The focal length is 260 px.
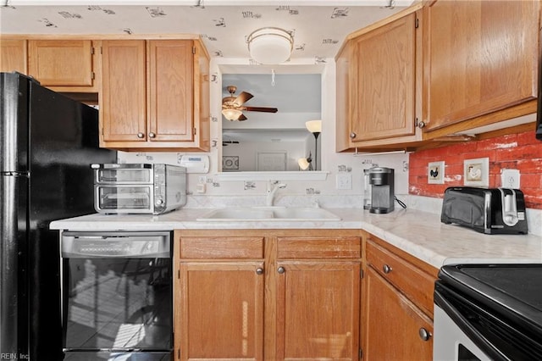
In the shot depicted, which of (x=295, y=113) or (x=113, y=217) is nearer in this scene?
(x=113, y=217)

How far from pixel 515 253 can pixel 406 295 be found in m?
0.38

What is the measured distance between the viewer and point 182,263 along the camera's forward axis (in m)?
1.40

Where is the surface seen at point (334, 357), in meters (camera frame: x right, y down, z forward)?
(0.35, 0.95, 1.40)

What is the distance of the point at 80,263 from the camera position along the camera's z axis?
138cm

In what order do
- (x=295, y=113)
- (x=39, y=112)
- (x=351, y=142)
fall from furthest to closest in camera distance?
(x=295, y=113) > (x=351, y=142) > (x=39, y=112)

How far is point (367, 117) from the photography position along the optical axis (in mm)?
1646

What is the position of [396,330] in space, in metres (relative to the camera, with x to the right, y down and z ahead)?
(0.52, 0.61, 1.07)

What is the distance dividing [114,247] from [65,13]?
1.39 metres

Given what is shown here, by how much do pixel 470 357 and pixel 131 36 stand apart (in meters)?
2.24

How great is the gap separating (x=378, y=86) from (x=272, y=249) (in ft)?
3.82

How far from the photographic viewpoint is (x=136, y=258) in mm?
1368

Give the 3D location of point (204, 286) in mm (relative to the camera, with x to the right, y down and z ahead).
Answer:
(-358, 572, 1396)

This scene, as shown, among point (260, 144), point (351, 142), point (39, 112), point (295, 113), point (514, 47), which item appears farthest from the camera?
point (260, 144)

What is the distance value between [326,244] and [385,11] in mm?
1371

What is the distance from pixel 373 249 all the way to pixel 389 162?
38.7 inches

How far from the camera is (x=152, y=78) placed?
5.64 feet

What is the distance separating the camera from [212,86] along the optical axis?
2.06m

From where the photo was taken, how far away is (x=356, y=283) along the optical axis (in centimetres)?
139

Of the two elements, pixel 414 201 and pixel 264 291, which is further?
pixel 414 201

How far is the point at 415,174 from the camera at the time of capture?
76.8 inches

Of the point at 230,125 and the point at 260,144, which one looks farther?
the point at 260,144

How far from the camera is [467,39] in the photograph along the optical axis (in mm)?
1051
